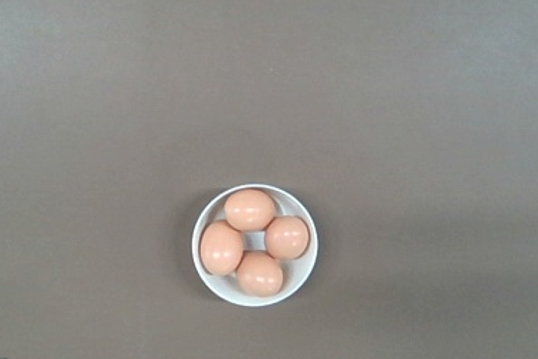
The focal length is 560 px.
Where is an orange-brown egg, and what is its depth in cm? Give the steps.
Pixel: (260, 274)
Endpoints: (237, 274), (283, 274)
Size in the image = 283 - 237 = 46 px
Real size ≈ 4.4 cm
Depth = focal length · real size / size in the image = 560 · 4.4 / 46 = 53.6 cm
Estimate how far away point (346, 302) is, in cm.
58.9
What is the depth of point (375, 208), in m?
0.573
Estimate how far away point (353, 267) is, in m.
0.583
